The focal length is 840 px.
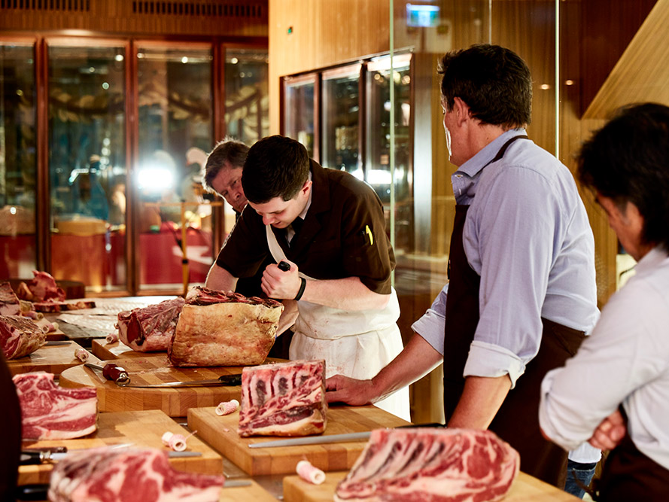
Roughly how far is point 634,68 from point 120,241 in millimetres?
7739

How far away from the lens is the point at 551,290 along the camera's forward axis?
203 centimetres

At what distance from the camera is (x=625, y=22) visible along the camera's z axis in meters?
3.63

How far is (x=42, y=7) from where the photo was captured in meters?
9.66

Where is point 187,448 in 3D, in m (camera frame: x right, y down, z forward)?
(-0.33, 0.45, 1.90)

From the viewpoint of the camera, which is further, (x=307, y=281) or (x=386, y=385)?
(x=307, y=281)

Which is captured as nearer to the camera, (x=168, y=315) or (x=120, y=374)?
(x=120, y=374)

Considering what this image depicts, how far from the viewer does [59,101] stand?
10055 mm

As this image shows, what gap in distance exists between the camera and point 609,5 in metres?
3.68

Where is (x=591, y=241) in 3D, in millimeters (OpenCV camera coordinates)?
(628, -22, 2062)

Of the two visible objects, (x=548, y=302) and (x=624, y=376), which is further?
(x=548, y=302)

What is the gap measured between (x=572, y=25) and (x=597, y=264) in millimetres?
1096

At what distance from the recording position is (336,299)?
306cm

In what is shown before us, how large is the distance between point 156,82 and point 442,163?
667cm

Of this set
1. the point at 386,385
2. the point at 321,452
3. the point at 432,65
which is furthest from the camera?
the point at 432,65

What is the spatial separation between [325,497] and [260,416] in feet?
1.54

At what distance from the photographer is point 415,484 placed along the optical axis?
151cm

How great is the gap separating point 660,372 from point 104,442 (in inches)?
48.8

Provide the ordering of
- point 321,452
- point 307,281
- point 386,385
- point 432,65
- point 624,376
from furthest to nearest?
1. point 432,65
2. point 307,281
3. point 386,385
4. point 321,452
5. point 624,376

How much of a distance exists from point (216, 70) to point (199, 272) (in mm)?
2540

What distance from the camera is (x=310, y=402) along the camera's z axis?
2023 millimetres

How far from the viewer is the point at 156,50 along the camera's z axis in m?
10.3

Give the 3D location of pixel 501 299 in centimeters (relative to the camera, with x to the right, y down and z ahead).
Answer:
(37, 11, 188)
